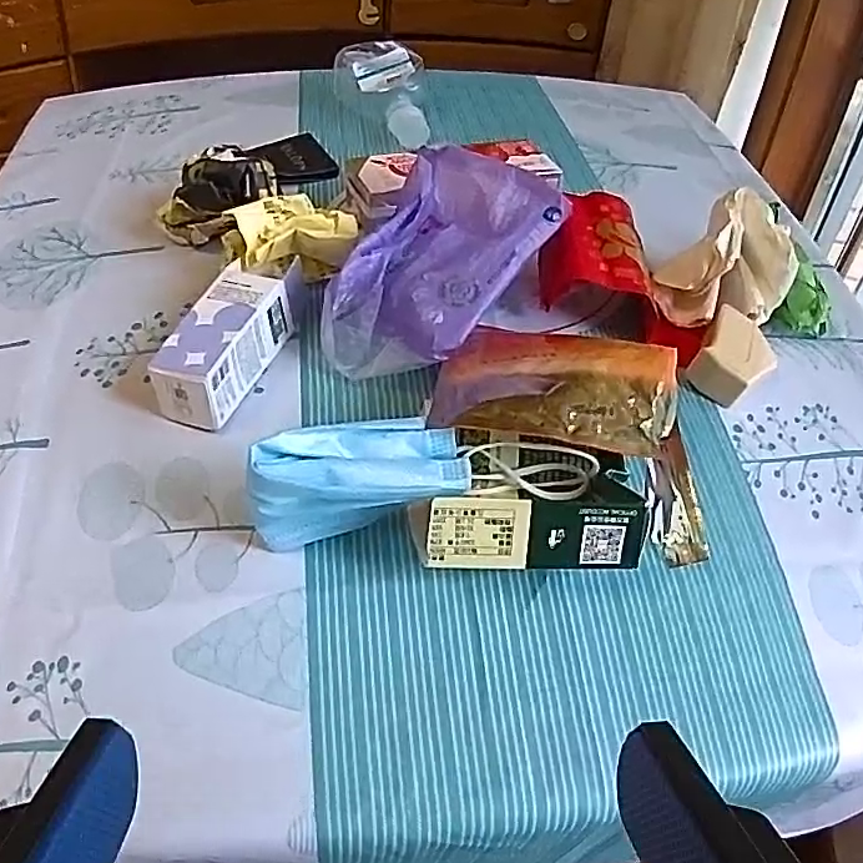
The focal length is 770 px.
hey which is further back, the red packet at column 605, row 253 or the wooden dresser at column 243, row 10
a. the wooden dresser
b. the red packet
a. the wooden dresser
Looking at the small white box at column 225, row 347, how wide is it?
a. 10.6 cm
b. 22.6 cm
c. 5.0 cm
c. 5.0 cm
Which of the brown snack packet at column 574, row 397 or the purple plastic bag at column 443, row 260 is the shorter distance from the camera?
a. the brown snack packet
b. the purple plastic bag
a. the brown snack packet
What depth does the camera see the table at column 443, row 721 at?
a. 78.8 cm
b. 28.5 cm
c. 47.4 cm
b. 28.5 cm
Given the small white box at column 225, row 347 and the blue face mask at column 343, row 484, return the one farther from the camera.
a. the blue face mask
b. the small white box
b. the small white box
